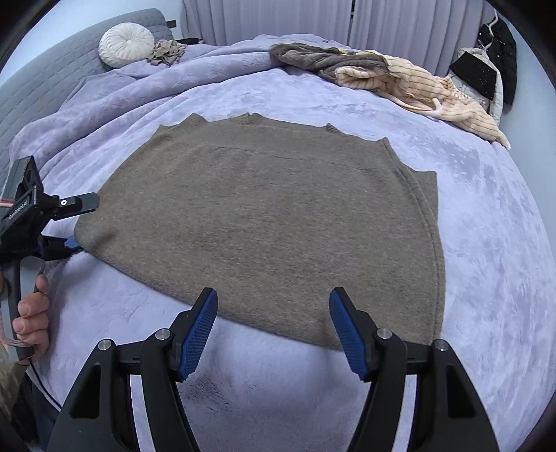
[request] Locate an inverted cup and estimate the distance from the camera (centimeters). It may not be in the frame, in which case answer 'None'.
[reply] None
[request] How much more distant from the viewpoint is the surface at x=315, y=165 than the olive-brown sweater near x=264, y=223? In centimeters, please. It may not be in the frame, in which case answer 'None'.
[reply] 5.4 centimeters.
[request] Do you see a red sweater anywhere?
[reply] Nope.
